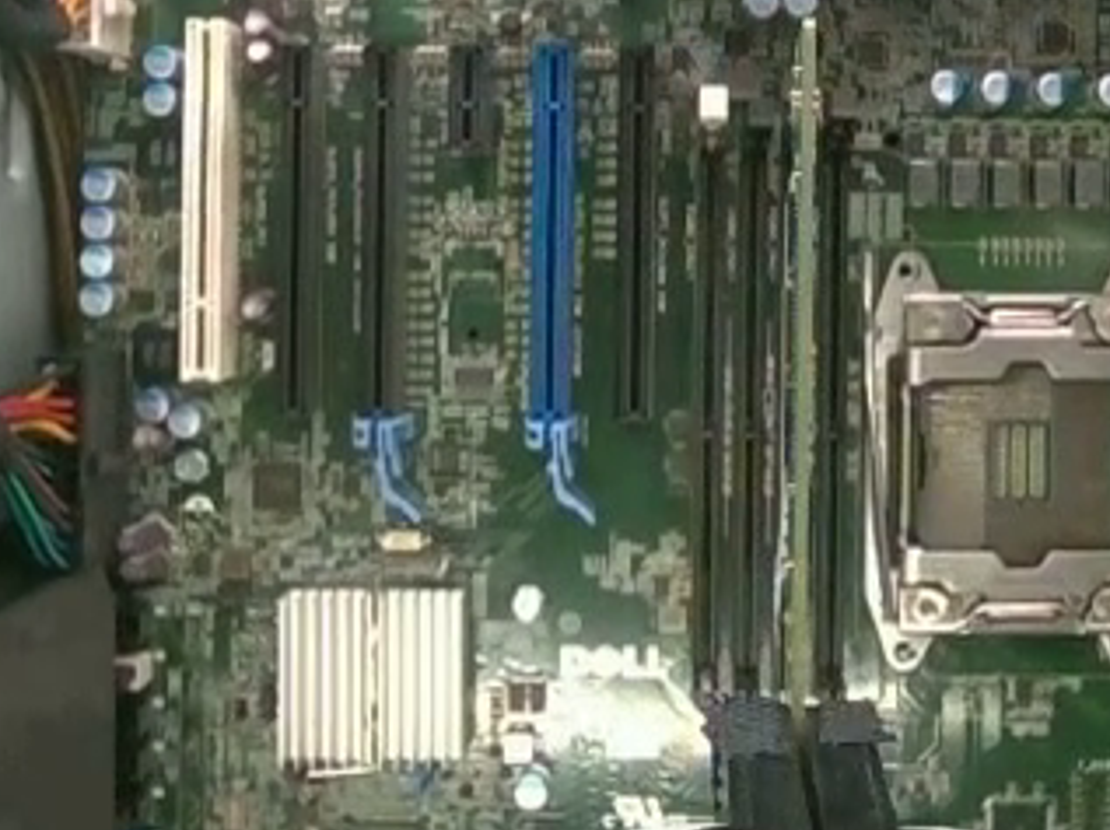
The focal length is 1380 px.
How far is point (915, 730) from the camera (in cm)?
34.1
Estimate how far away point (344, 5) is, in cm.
33.9
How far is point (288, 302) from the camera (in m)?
0.329
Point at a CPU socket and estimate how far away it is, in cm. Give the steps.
Pixel: (1027, 513)
Endpoints: (1025, 295), (1025, 632)
Apparent size = 632 - 295 = 337 px
Physical size ≈ 8.3 cm
Depth = focal length * physical size / apparent size = 1380 * 8.3 / 337 = 34.0 cm
